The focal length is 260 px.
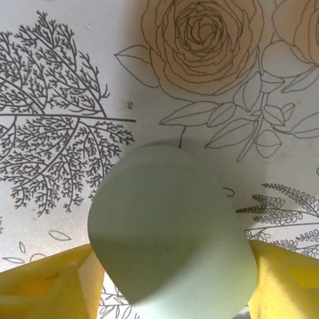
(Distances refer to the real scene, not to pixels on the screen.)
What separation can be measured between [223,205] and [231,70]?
0.139ft

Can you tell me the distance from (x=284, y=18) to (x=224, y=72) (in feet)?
0.077

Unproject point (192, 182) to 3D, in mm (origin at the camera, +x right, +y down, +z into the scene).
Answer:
(9, 6, 70)

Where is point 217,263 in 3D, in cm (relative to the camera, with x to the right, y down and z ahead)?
(1.6, 2.8, 6.9)

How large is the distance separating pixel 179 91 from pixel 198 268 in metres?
0.053

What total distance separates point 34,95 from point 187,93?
0.049 meters

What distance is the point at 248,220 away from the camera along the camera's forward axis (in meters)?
0.097

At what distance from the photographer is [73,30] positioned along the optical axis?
77mm

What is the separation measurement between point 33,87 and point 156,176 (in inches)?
1.91

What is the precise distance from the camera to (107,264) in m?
0.071

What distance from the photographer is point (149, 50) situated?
7.9 centimetres

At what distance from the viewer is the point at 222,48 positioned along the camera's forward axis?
0.079m

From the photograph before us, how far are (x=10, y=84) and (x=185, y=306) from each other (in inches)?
3.33

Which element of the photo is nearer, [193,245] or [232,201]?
[193,245]

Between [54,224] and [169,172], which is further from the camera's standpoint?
[54,224]

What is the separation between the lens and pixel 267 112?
0.085 metres

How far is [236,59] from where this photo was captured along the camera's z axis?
0.262ft

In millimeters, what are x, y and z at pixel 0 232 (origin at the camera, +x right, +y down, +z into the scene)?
(-59, 27, 96)

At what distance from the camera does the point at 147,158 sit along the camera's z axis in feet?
0.246

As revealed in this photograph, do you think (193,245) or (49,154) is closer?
(193,245)

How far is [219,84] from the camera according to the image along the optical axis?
82mm
